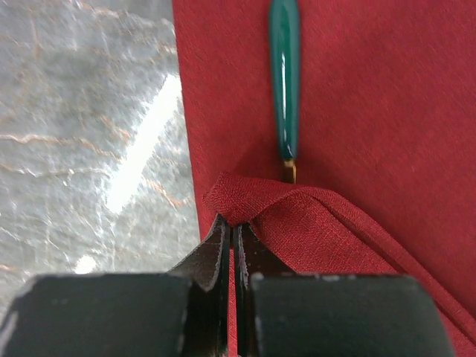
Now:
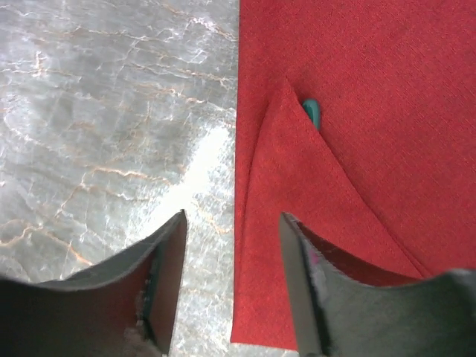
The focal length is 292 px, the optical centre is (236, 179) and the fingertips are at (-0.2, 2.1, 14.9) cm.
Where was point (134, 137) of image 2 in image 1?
[23, 82]
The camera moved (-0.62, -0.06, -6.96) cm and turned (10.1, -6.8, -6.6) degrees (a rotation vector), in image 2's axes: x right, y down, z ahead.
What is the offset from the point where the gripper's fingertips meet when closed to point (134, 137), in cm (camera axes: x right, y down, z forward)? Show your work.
Match in image 1: (23, 82)
Lens distortion: small
Corrected for the turn = (23, 82) rotated by (-10.1, 6.8, 6.6) degrees = (88, 122)
Shift in x = 88 − 134 = -46 px
Pixels from centre = 88 − 236 = -148 px
Depth = (focal length × move right − pixels from centre × move ahead) ÷ shift = (292 × (-0.62) − (-148) × (-6.96)) ÷ (-46) = (-181.04 − 1030.08) ÷ (-46) = -1211.12 ÷ (-46) = 26.3 cm
Right of the camera = (x − centre x) × depth ÷ focal length = (134 − 236) × 26.3 ÷ 292 = -9.2 cm
Down from the camera = (y − centre y) × depth ÷ focal length = (137 − 179) × 26.3 ÷ 292 = -3.8 cm
Offset = (right, down, depth) − fingertips = (-9.2, -3.8, 26.3) − (-0.2, 2.1, 14.9) = (-9.0, -5.9, 11.4) cm
Would the fingertips close on that exact spot? no
